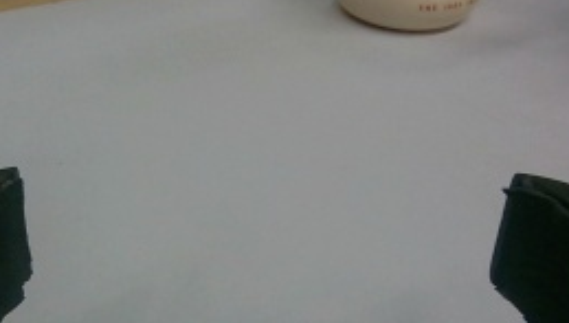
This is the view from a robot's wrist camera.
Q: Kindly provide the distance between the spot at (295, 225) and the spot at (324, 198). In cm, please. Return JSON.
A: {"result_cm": 2.1}
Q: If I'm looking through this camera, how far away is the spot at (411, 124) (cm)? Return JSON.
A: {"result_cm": 26.9}
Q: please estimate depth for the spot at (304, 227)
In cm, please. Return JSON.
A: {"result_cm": 20.4}
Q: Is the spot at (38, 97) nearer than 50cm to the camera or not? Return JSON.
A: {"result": true}
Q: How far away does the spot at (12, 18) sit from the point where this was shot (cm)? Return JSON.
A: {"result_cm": 35.3}
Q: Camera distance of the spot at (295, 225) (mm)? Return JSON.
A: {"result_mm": 205}
